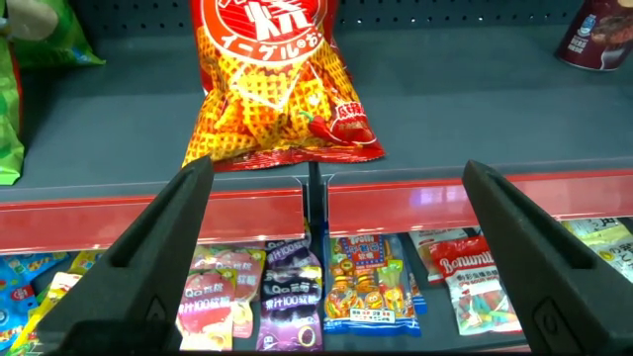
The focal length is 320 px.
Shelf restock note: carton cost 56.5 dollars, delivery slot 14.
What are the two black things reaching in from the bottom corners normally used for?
They are gripper fingers, used for grasping and picking up objects.

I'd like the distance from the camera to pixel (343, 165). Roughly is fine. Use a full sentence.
The distance from the camera to pixel (343, 165) is 10 inches.

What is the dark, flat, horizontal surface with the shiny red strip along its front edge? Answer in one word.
Shelf

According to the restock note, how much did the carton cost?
56.5 dollars

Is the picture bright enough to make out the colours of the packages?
Yes, the lighting is bright enough for the package colours to show clearly.

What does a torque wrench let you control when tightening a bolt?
The tightening torque

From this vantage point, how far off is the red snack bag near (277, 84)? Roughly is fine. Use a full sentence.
From the lens, the red snack bag near (277, 84) is about 8 inches away.

